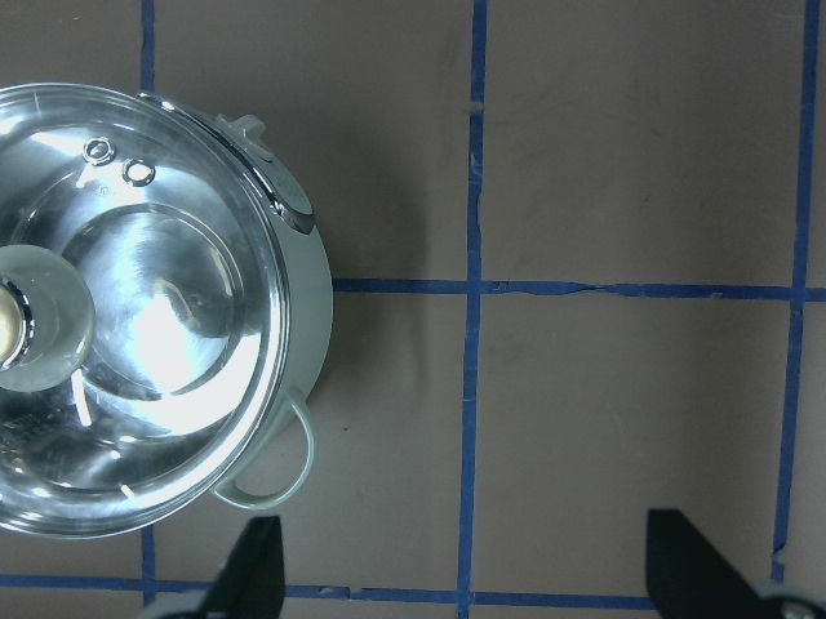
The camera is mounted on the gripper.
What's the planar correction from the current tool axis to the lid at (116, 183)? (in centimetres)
Left: 18.9 cm and up: 11.0 cm.
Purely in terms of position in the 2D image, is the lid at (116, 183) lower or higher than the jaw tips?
Higher.
